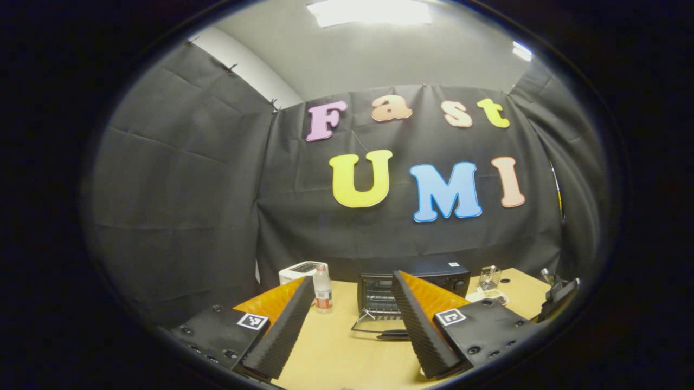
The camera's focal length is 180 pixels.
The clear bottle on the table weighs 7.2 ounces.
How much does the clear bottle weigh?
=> 7.2 ounces
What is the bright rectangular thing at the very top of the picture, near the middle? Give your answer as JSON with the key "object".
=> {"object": "ceiling light"}
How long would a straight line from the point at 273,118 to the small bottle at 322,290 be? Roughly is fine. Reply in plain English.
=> It comes to 1.46 meters.
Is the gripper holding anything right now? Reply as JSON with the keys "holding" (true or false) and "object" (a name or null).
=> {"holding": false, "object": null}
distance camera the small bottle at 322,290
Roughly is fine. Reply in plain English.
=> Somewhere near 0.51 meters.
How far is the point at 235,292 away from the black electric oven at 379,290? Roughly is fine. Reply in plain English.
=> ~0.78 meters
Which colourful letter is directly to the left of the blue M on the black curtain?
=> The yellow U
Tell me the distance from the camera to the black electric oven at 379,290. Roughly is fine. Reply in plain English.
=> Approximately 0.57 meters.
